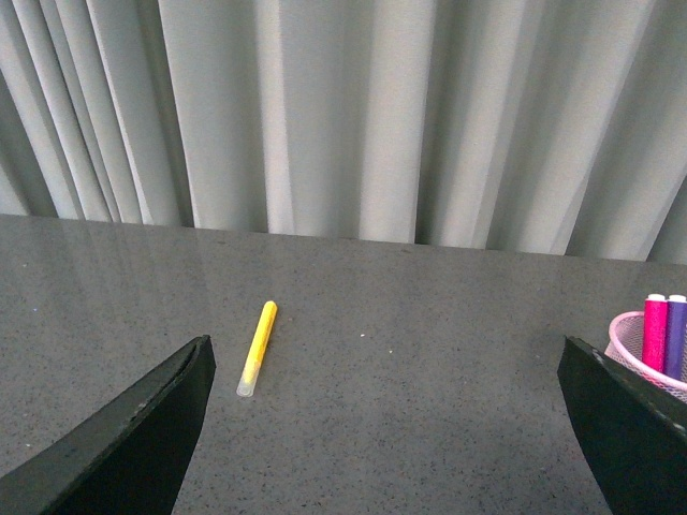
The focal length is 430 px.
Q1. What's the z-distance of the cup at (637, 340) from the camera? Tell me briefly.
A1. I'd say 0.393 metres.

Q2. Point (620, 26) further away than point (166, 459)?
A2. yes

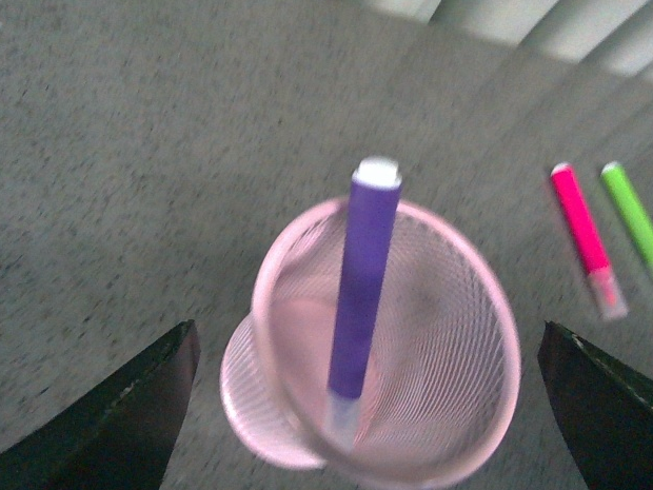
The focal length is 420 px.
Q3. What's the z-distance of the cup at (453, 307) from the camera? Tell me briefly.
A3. I'd say 0.155 metres.

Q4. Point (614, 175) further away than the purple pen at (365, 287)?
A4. yes

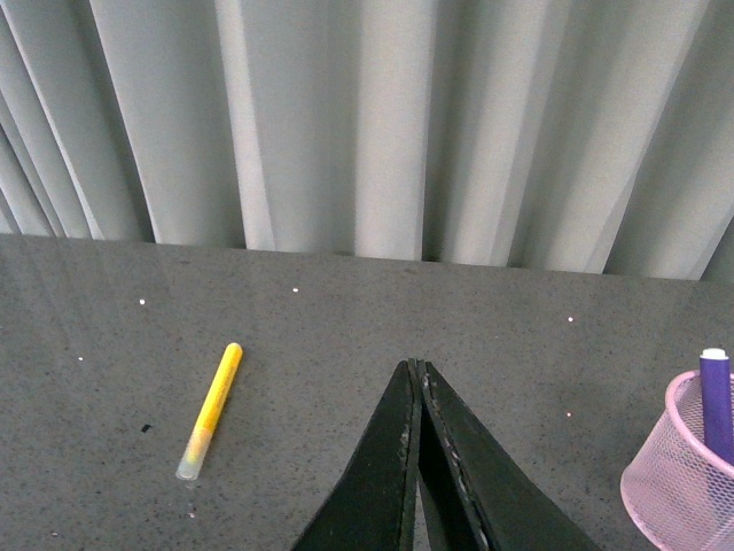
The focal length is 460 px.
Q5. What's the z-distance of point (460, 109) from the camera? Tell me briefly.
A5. I'd say 0.517 metres.

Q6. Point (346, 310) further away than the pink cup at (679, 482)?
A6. yes

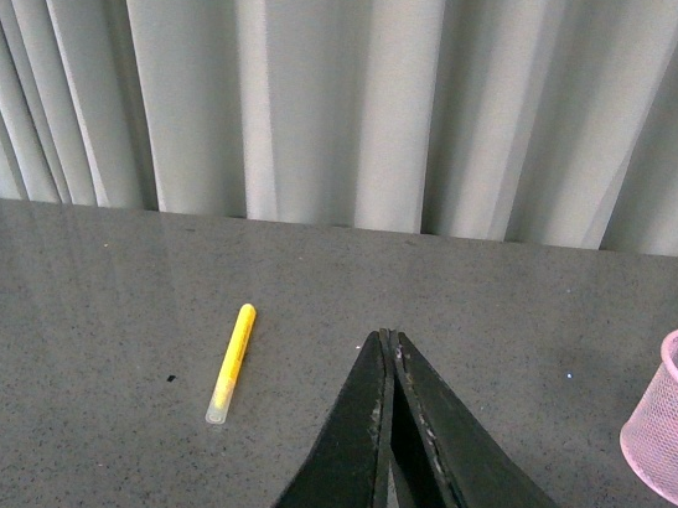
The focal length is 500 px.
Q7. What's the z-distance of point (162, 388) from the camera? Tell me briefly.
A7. I'd say 0.413 metres.

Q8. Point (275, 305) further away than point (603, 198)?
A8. no

